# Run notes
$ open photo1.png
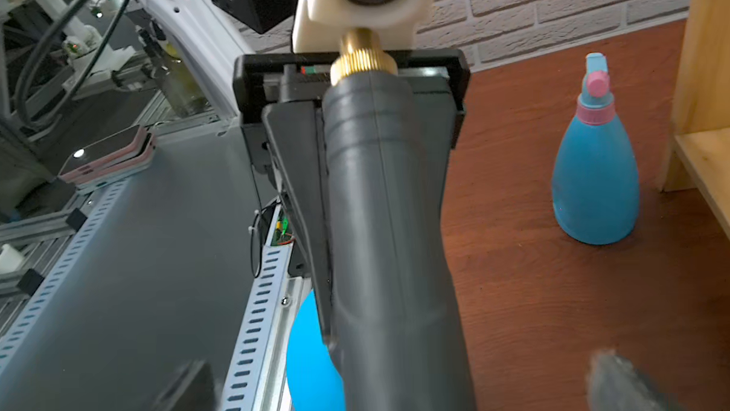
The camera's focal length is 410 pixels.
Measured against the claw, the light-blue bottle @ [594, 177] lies right.
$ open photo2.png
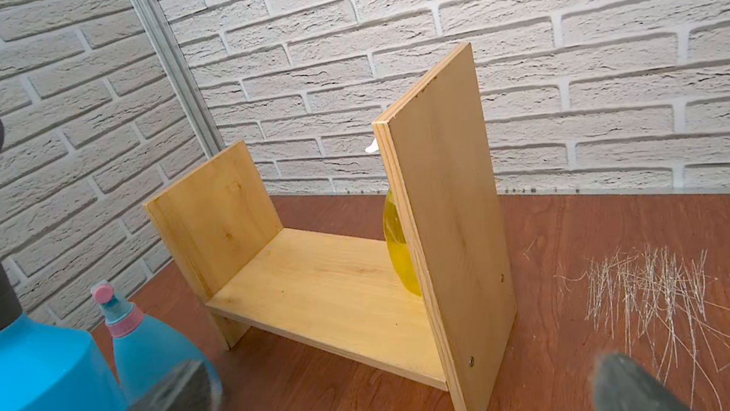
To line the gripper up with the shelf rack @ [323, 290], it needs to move one hundred four millimetres left.
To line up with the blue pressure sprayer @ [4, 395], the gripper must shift left.
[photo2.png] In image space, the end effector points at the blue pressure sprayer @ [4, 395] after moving down.
